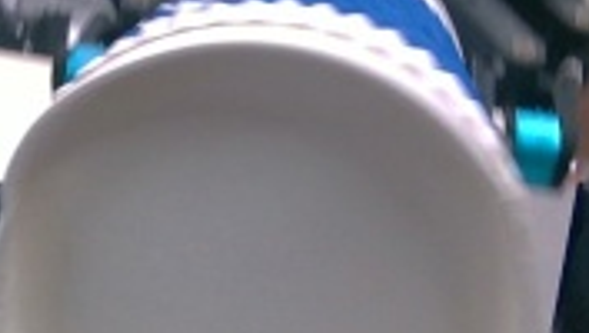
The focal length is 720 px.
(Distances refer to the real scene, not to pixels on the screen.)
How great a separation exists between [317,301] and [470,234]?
1.8cm

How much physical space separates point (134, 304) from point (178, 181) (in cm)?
1.6

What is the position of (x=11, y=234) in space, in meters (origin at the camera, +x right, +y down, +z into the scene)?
(-0.034, 0.008, 0.083)

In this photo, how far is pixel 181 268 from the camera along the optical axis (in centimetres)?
8.3

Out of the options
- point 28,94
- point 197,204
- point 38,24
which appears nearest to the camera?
point 197,204

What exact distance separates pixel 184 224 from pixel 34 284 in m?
0.02

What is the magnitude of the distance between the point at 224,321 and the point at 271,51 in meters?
0.03

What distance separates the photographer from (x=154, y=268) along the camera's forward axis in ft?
0.27

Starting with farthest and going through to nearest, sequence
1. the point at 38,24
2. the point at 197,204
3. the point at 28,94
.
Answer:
the point at 38,24 → the point at 28,94 → the point at 197,204

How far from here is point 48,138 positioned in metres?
0.08

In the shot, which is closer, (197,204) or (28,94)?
(197,204)

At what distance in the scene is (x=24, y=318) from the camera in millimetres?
84

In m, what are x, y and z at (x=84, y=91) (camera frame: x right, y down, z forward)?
(-0.023, -0.008, 0.077)

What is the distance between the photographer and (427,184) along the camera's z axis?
0.258 ft

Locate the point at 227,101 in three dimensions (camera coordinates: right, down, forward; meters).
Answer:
(-0.007, -0.007, 0.077)

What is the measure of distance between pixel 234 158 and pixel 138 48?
1.6cm

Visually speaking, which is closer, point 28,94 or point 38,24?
point 28,94

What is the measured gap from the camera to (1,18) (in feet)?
6.27

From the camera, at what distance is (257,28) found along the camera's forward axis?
0.253 ft

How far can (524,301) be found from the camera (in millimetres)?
82

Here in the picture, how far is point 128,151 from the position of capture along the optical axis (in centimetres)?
8.0
